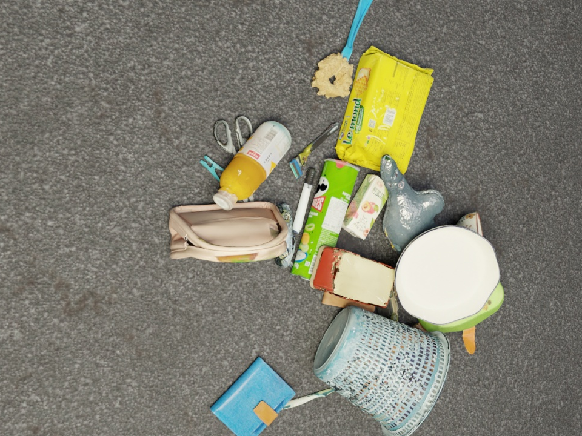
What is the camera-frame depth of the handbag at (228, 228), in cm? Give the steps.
Opposite edges: (170, 236), (287, 230)
Actual span across the line of sight ≈ 19.3 cm
Span in pixels = √((287 − 170)² + (236 − 230)²) = 117 px
Focal length ≈ 560 px
Depth = focal length × actual span / span in pixels = 560 × 19.3 / 117 = 92.4 cm
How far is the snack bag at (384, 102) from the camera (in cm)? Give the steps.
Opposite edges: (398, 58), (367, 168)
Actual span across the line of sight ≈ 22.9 cm
Span in pixels = √((398 − 367)² + (168 − 58)²) = 114 px
Depth = focal length × actual span / span in pixels = 560 × 22.9 / 114 = 112.5 cm
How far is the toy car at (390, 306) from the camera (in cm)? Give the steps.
Opposite edges: (393, 286), (393, 320)
Actual span across the line of sight ≈ 7.0 cm
Span in pixels = 320 − 286 = 34 px
Depth = focal length × actual span / span in pixels = 560 × 7.0 / 34 = 115.3 cm
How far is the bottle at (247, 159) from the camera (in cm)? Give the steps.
Opposite edges: (284, 126), (217, 205)
Actual span across the line of sight ≈ 18.3 cm
Span in pixels = √((284 − 217)² + (205 − 126)²) = 104 px
Depth = focal length × actual span / span in pixels = 560 × 18.3 / 104 = 98.5 cm
